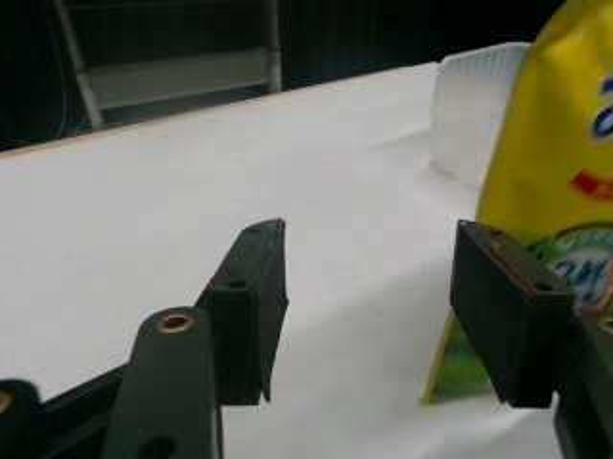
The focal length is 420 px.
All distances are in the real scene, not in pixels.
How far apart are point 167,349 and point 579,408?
6.5 cm

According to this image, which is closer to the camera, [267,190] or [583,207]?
[583,207]

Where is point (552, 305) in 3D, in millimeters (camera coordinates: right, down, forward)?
(42, 13, 68)

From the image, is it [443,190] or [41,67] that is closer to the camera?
[443,190]

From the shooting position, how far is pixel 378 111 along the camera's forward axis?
492 mm

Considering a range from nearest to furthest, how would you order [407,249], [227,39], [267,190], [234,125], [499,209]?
[499,209] → [407,249] → [267,190] → [234,125] → [227,39]

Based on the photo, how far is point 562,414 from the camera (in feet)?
0.221

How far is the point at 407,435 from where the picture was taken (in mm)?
186

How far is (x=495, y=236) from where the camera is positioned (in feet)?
0.301

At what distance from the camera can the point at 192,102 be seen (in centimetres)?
172.5

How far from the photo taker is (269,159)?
0.394m

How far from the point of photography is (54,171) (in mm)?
374

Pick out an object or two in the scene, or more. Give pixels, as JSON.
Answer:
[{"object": "pale tray", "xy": [474, 115]}]

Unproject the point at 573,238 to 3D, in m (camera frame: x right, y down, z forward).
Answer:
(0.092, 0.003, 0.138)

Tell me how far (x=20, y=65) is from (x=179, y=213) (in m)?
1.528

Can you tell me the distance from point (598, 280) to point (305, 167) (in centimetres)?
26.6

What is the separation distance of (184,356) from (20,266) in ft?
0.891

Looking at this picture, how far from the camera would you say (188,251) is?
0.289 metres
